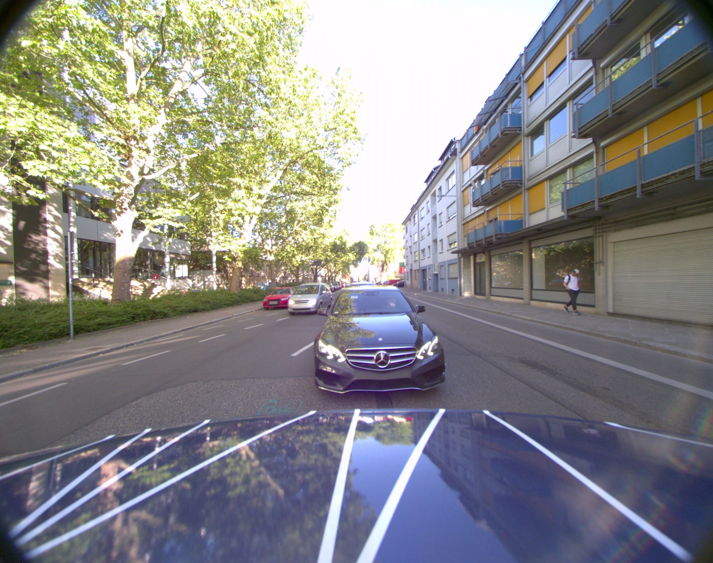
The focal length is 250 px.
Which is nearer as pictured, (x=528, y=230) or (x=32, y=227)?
(x=528, y=230)

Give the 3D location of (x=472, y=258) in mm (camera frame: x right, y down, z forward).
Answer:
(8790, -1972, 19200)

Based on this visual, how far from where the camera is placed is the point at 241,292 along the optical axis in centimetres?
1921

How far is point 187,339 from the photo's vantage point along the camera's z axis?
27.7 feet

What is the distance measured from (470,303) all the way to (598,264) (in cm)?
746

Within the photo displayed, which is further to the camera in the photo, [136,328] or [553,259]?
[553,259]

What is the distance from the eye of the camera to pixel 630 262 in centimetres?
812

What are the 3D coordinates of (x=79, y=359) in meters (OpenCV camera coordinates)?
(-6.96, 1.88, 6.27)

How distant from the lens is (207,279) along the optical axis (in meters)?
40.8

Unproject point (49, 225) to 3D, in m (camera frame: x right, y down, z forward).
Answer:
(-16.66, -3.16, 13.51)

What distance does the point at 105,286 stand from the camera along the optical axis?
16.2 metres

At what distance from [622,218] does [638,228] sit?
0.66 m

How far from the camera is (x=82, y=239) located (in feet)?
63.6

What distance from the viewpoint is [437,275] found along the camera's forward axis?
98.6ft

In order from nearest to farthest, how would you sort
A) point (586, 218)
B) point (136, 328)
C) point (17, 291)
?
point (586, 218) < point (136, 328) < point (17, 291)

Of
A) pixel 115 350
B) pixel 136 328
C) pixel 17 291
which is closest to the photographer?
pixel 115 350

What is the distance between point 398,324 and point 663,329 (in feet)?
28.0

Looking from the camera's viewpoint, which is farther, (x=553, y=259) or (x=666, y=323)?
(x=553, y=259)

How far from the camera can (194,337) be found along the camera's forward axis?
8.77m

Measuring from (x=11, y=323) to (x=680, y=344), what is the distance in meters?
17.0

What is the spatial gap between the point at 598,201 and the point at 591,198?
0.99 feet

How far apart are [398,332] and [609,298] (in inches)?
378

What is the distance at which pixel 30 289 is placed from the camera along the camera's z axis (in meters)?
12.7
